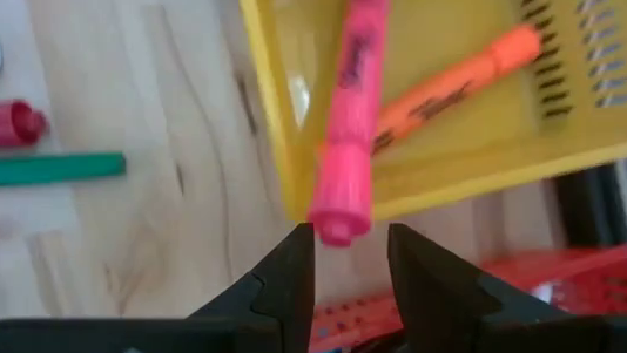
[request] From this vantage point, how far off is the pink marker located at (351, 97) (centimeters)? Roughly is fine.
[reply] 14 centimeters
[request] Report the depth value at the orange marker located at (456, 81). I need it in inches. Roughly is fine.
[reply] 7 inches
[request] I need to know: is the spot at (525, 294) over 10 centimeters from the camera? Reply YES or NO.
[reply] NO
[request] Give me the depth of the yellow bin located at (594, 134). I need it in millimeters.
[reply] 168 millimeters
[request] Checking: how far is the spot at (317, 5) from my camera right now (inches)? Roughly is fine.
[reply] 7 inches
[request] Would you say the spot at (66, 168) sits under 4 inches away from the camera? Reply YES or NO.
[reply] NO
